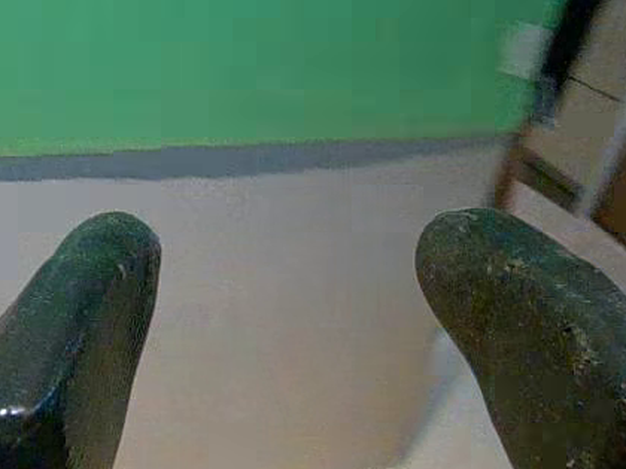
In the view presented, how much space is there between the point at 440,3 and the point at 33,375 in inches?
18.32

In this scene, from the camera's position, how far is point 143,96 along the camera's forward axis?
0.434 metres

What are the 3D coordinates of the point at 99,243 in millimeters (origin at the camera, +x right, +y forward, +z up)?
(-30, 82, -1)

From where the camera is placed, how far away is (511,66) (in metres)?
0.520

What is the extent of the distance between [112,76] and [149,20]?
0.049 metres

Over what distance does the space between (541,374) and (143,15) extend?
0.394m

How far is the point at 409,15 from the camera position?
462 mm

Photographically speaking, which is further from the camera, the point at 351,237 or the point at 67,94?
the point at 351,237

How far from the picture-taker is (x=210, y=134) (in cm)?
47.0

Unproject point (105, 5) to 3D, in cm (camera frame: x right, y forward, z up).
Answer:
(-14.1, 38.9, 15.5)

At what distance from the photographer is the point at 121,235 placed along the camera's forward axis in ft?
0.282

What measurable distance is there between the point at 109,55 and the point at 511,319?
0.395 meters

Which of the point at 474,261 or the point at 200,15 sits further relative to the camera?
the point at 200,15

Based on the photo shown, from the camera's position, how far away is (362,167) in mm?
540

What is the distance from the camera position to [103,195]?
475 millimetres

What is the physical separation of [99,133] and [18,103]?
60mm

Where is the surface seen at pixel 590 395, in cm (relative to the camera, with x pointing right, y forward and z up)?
(2.9, 6.7, -1.7)

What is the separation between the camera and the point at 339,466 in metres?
0.828

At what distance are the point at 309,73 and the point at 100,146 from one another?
0.171m

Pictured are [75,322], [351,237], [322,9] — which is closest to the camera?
[75,322]

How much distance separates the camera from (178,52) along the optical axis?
1.386ft

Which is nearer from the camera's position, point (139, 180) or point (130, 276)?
point (130, 276)

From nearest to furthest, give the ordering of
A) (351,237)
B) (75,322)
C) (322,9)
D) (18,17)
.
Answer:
(75,322), (18,17), (322,9), (351,237)
